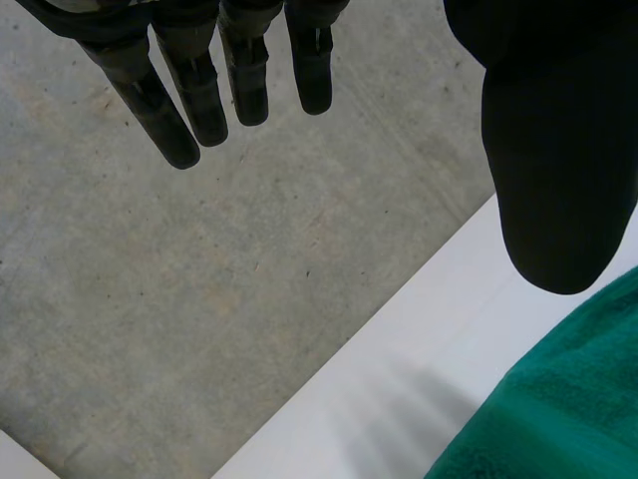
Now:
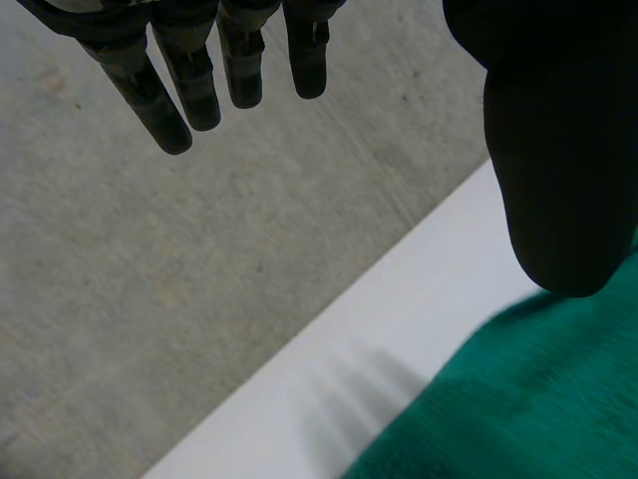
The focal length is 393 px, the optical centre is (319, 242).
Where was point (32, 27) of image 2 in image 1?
[82, 52]
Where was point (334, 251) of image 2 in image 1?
[383, 252]
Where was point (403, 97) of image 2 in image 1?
[445, 88]
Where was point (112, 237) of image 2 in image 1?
[163, 248]
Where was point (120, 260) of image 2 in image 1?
[171, 271]
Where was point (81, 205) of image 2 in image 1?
[132, 218]
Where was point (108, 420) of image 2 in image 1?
[167, 430]
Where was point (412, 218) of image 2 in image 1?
[461, 213]
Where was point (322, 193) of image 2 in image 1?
[367, 192]
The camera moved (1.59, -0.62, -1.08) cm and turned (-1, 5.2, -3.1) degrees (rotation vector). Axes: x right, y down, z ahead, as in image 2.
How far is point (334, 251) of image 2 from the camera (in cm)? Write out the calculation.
Match in image 1: (383, 252)
Lens distortion: small
Corrected for the turn = (383, 252) rotated by (1, -5.2, 3.1) degrees = (346, 248)
Disparity in x = 346 - 334 = 12 px
Pixels from centre = 346 - 319 = 27 px
Depth = (focal length × move right - pixels from centre × move ahead) / disparity = (393 × 1.59 - 27 × (-1.08)) / 12 = (624.87 - (-29.16)) / 12 = 654.03 / 12 = 54.5 cm
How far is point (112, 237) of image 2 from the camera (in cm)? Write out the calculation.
Match in image 1: (163, 248)
Lens distortion: small
Corrected for the turn = (163, 248) rotated by (1, -5.2, 3.1) degrees = (120, 231)
Disparity in x = 120 - 112 = 8 px, too small to triangulate
Depth ≈ 45.5 cm
